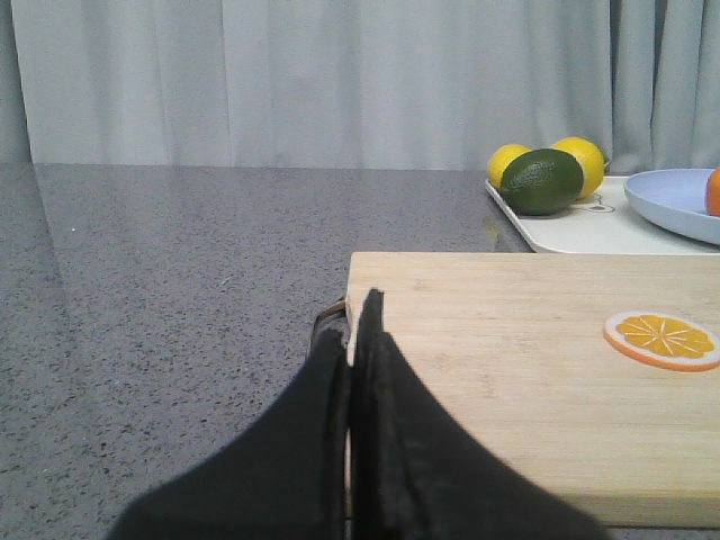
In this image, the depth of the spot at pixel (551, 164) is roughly 53.1 centimeters.
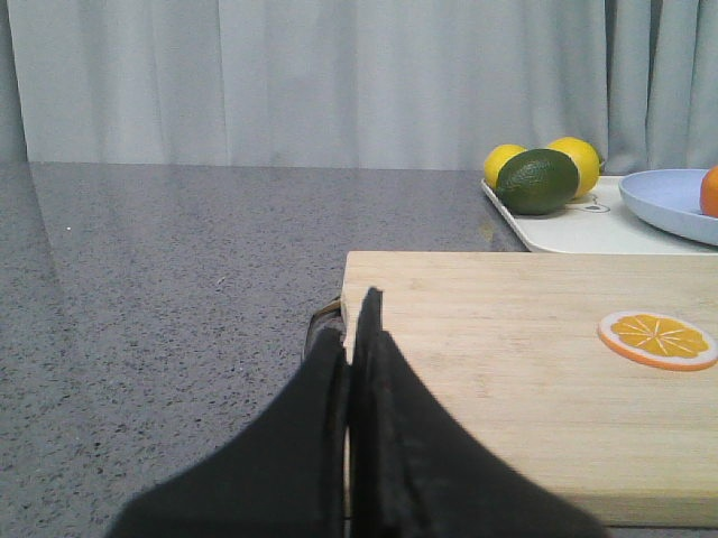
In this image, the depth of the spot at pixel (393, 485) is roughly 6.8 centimeters.
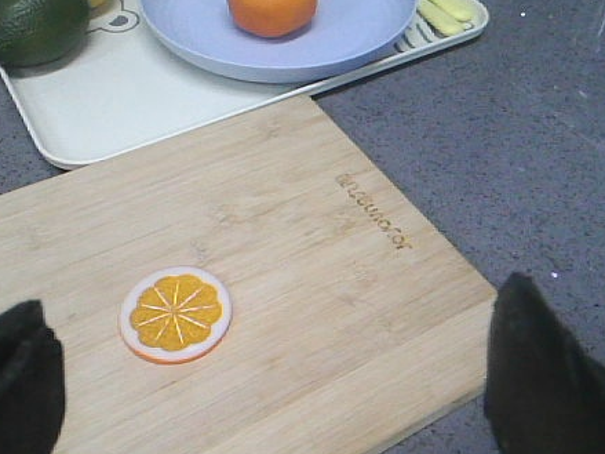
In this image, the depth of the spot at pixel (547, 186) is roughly 43.8 centimeters.
